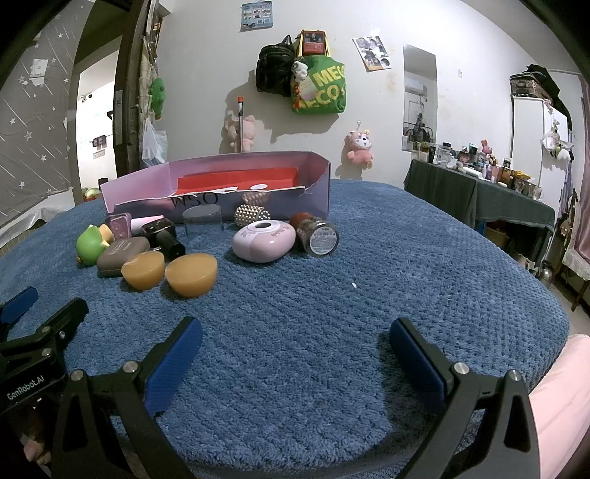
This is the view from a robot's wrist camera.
the pale pink oval case width (real)	5.0 cm
sensor-to-pale pink oval case distance	16.6 cm
the small jar at (318, 237) distance to camera	17.9 cm
